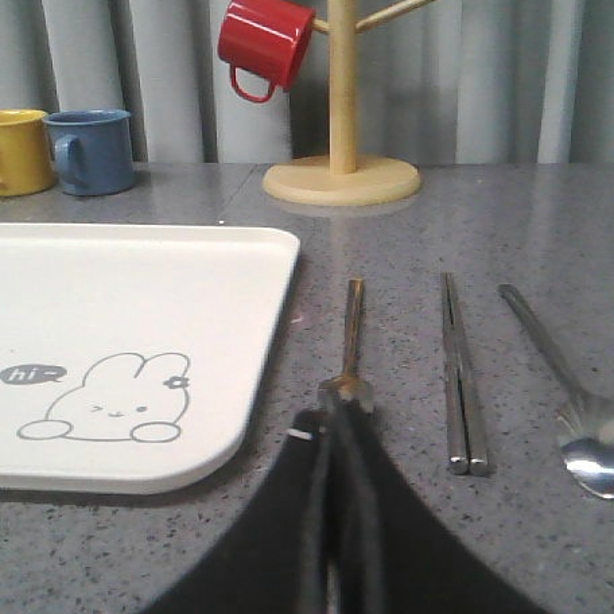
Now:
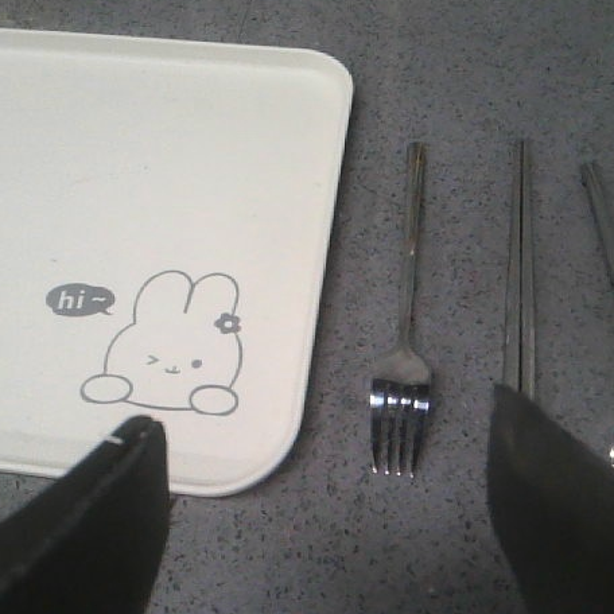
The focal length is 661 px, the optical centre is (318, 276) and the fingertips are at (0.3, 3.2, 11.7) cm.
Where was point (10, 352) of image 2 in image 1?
out of view
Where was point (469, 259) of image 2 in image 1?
[407, 340]
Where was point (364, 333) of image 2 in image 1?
[310, 387]
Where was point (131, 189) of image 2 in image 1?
[95, 309]
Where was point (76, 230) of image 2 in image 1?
[37, 333]
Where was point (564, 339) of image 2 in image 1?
[502, 384]
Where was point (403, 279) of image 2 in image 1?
[347, 350]
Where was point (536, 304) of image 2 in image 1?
[472, 363]
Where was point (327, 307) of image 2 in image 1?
[275, 372]
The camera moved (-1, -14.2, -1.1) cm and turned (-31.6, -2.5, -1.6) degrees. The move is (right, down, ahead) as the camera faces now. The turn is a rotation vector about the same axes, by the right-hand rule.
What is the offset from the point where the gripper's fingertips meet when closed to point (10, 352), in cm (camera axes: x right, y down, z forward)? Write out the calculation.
Match in image 1: out of view, so can't triangulate
Depth by eye ~ 29.4 cm
Right of the camera = (x - centre x) * depth / focal length = (10 - 318) * 29.4 / 661 = -13.7 cm
Down from the camera = (y - centre y) * depth / focal length = (352 - 276) * 29.4 / 661 = 3.4 cm
Offset = (right, down, depth) - fingertips = (-13.7, 3.4, 29.4) - (0.3, 3.2, 11.7) = (-14.0, 0.2, 17.7) cm
Between the fingers? no
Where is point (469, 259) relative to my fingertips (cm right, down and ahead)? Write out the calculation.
Match in image 1: (407, 340)
Lens distortion: small
Corrected for the turn = (407, 340) rotated by (31.6, 2.5, 1.6) degrees = (452, -45)
Parallax in y = -45 - 259 = -304 px
Pixels from centre = -45 - 276 = -321 px
Depth = (focal length * move down - pixels from centre * move ahead) / parallax = (661 * (-14.2) - (-321) * (-1.1)) / (-304) = (-9386.2 - 353.1) / (-304) = -9739.3 / (-304) = 32.0 cm
Right of the camera = (x - centre x) * depth / focal length = (469 - 318) * 32.0 / 661 = 7.3 cm
Down from the camera = (y - centre y) * depth / focal length = (259 - 276) * 32.0 / 661 = -0.8 cm
Offset = (right, down, depth) - fingertips = (7.3, -0.8, 32.0) - (0.3, 3.2, 11.7) = (7.0, -4.0, 20.3) cm
Between the fingers? no
